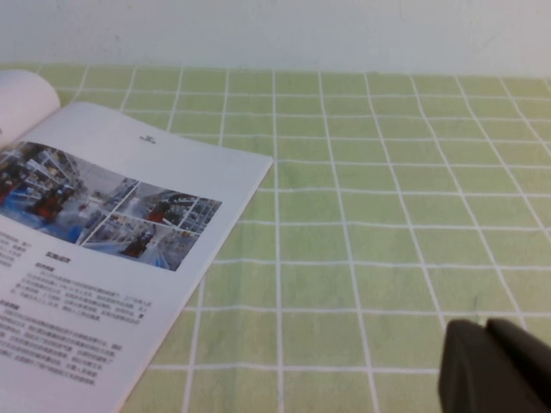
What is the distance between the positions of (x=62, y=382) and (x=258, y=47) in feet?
1.349

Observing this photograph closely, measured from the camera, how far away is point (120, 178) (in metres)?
0.416

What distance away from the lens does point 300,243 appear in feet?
1.207

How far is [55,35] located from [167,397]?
0.443 meters

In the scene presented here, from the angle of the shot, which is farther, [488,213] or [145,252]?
[488,213]

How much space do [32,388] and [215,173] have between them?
0.705ft

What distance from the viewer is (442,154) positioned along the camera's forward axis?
46.8cm

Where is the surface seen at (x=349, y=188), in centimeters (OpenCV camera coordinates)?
(6.1, -2.4, 42.2)

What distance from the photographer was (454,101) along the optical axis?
1.798 feet

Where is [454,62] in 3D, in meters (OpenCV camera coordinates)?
(0.200, -0.173, 0.585)

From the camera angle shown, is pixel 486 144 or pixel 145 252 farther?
pixel 486 144

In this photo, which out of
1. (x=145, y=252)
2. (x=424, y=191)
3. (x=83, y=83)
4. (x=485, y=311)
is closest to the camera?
(x=485, y=311)

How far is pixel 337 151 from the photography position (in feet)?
1.521

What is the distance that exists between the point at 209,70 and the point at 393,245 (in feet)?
1.032

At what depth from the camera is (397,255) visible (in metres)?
0.363

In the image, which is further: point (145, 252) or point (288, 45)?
point (288, 45)

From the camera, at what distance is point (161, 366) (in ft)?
0.940

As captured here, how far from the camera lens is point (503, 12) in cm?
54.7

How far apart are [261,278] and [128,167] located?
163mm

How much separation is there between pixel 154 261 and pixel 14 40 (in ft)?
1.203

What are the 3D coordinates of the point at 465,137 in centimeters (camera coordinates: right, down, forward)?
(17.9, -7.6, 49.2)

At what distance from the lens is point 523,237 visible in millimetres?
385

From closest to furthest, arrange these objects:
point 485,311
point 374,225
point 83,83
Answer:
point 485,311, point 374,225, point 83,83
